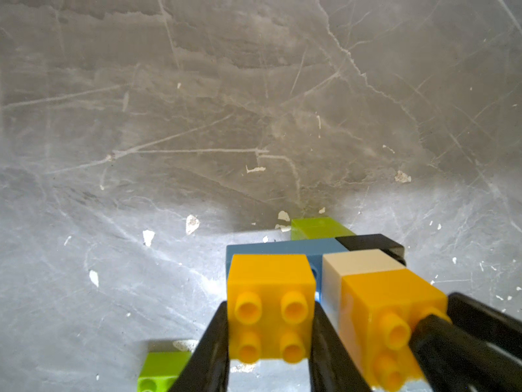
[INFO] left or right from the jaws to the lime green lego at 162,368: Left.
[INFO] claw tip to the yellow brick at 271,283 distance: 2.5 centimeters.
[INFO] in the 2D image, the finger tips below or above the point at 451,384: Above.
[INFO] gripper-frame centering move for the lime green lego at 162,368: Left by 7.1 centimeters, then down by 8.3 centimeters.
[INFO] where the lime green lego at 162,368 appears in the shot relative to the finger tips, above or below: Below.
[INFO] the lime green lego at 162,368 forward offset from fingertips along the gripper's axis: 2.1 centimeters.
